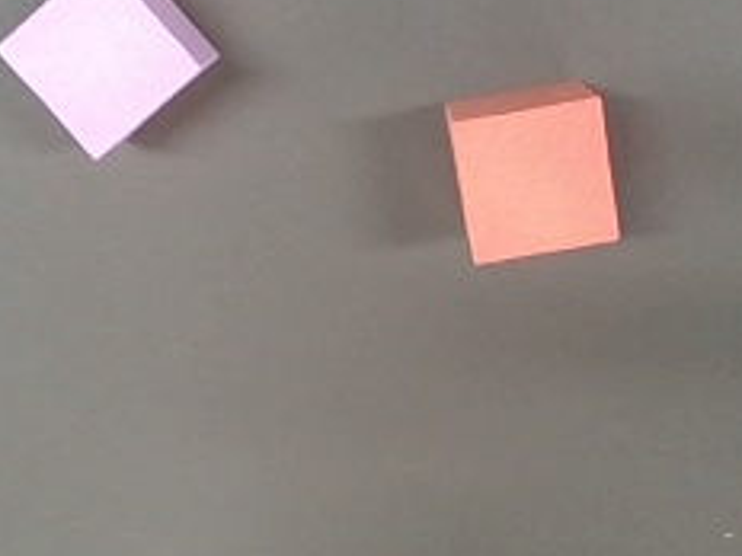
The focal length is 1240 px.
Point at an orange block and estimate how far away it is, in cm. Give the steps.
Location: (529, 145)
Edge pixels: (521, 92), (549, 250)
Apparent size = sqrt((549 - 521)**2 + (250 - 92)**2) = 160 px
True size ~ 6.5 cm
Distance = focal length * true size / apparent size = 1240 * 6.5 / 160 = 50.4 cm
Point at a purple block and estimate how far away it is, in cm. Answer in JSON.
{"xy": [110, 49], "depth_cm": 50.3}
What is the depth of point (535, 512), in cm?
59.5
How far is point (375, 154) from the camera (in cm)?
56.6
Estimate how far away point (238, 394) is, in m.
0.590
